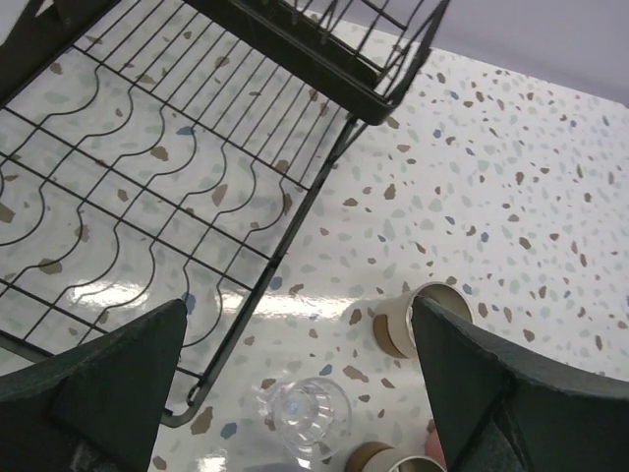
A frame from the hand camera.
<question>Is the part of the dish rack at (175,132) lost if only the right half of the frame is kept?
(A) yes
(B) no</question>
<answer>A</answer>
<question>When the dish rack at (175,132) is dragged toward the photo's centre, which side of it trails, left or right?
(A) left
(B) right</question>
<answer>A</answer>
